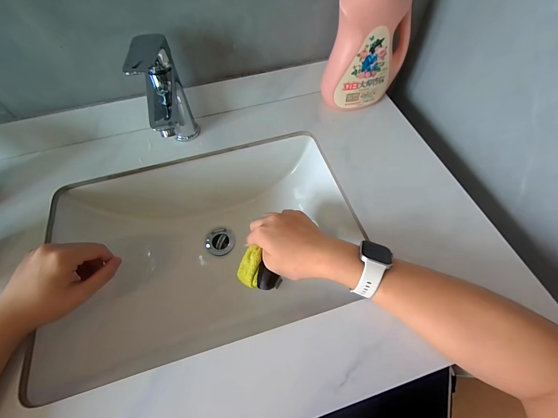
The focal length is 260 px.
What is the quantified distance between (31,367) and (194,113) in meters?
0.41

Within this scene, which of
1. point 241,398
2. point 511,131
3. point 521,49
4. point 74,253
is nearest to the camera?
point 241,398

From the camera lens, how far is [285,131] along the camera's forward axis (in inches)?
18.71

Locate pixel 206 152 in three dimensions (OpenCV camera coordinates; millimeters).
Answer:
(-128, -99, 450)

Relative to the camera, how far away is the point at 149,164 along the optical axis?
42.9 cm

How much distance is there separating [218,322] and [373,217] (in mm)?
300

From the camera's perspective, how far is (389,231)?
36.2cm

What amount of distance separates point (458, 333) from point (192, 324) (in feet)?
1.18

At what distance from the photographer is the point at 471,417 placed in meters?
0.98

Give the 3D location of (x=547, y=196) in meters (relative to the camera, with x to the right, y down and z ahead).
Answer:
(0.370, -0.017, 0.353)

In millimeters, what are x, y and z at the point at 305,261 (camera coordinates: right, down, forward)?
(32, 63, 307)

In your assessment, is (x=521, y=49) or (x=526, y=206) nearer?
(x=521, y=49)

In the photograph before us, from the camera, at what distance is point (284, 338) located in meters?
0.30

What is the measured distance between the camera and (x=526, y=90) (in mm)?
346

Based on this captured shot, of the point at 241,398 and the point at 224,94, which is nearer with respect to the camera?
the point at 241,398

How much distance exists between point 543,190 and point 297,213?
0.34 m

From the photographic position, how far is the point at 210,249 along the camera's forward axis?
0.51 meters

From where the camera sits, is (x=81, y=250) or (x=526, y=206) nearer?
(x=81, y=250)

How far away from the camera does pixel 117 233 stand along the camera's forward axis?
0.45 meters

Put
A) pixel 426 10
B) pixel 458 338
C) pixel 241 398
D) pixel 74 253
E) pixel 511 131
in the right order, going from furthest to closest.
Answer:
pixel 426 10 > pixel 511 131 > pixel 74 253 > pixel 241 398 > pixel 458 338

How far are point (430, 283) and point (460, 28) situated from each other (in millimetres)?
415

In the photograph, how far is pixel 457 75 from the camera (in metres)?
0.43

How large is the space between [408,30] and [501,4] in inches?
4.56
